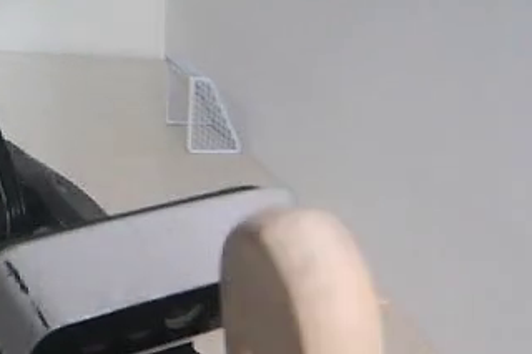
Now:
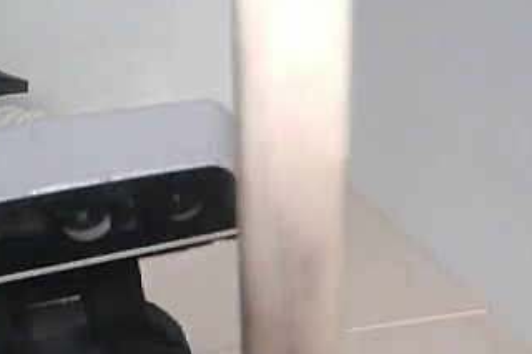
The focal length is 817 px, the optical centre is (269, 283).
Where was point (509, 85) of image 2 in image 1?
[444, 88]
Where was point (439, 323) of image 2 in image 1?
hidden
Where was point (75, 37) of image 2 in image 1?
out of view
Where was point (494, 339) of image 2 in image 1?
[394, 330]
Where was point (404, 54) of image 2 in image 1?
[334, 33]
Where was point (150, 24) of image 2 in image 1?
out of view
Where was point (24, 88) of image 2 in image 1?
out of view
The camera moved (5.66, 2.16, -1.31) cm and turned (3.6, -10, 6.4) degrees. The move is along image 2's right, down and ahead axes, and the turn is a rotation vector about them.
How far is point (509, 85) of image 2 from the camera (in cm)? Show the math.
Match in image 1: (444, 88)
Lens distortion: small
With the camera's turn undone = (444, 88) rotated by (-3.6, 10, -6.4) degrees = (575, 106)
Parallax in x = 575 - 509 = 66 px
Pixels from centre = 575 - 269 = 306 px
Depth = (focal length * move right - pixels from centre * move ahead) / parallax = (817 * 5.66 - 306 * (-1.31)) / 66 = (4624.22 - (-400.86)) / 66 = 5025.08 / 66 = 76.1 cm
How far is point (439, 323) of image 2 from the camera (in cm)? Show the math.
Match in image 1: hidden, so can't triangulate
Depth by eye: about 86.4 cm
